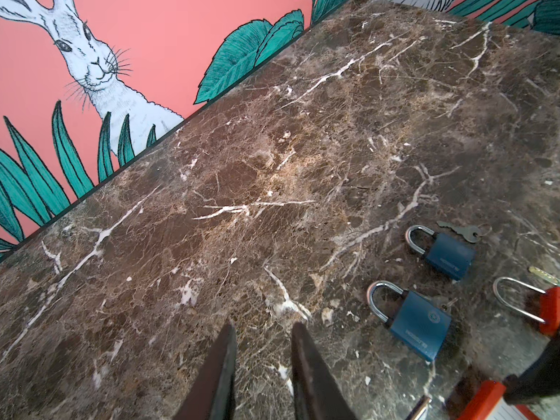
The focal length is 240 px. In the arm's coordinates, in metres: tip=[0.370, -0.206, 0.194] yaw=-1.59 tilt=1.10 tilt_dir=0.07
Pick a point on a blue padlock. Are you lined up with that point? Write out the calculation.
Blue padlock: pixel (450, 256)
Going straight down, the gripper lands at: (288, 365)
Offset right in the picture ~ 0.175 m
Offset up in the picture ~ 0.086 m
Picture right, in the arm's axes = (cos(yaw), sin(yaw)) = (cos(-1.59), sin(-1.59)) = (-0.019, -1.000)
Picture up, in the arm's axes = (-sin(yaw), cos(yaw)) = (1.000, -0.019)
Move = offset right * picture right + offset up * picture up = 0.175 * (-0.019, -1.000) + 0.086 * (1.000, -0.019) = (0.083, -0.177) m
Goal = tip + move = (0.370, -0.206) + (0.083, -0.177) = (0.453, -0.383) m
Distance to move = sqrt(0.083**2 + (-0.177)**2) = 0.195 m
Lined up (within 0.02 m)? 0.195 >= 0.02, so no
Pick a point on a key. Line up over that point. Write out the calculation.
Key: pixel (469, 232)
Going straight down, the gripper lands at: (288, 365)
Offset right in the picture ~ 0.212 m
Offset up in the picture ~ 0.115 m
Picture right, in the arm's axes = (cos(yaw), sin(yaw)) = (cos(-1.59), sin(-1.59)) = (-0.019, -1.000)
Picture up, in the arm's axes = (-sin(yaw), cos(yaw)) = (1.000, -0.019)
Move = offset right * picture right + offset up * picture up = 0.212 * (-0.019, -1.000) + 0.115 * (1.000, -0.019) = (0.111, -0.214) m
Goal = tip + move = (0.370, -0.206) + (0.111, -0.214) = (0.481, -0.420) m
Distance to move = sqrt(0.111**2 + (-0.214)**2) = 0.241 m
Lined up already (within 0.02 m)? 0.241 >= 0.02, so no
